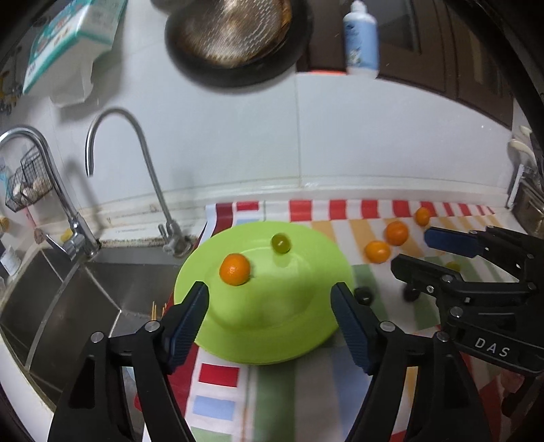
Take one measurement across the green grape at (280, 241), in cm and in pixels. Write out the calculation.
Actual size ~ 3.0 cm
Opposite edges: (278, 233), (283, 254)
Apparent size = sqrt((283 - 278)**2 + (254 - 233)**2) = 22 px
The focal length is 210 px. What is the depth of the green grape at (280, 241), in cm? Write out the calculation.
Depth = focal length * actual size / apparent size = 210 * 3.0 / 22 = 28.6 cm
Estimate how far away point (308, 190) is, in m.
0.367
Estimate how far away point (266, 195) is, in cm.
37.3
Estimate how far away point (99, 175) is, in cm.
35.7
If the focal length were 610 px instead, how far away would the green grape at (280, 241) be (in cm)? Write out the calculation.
Depth = focal length * actual size / apparent size = 610 * 3.0 / 22 = 83.2 cm
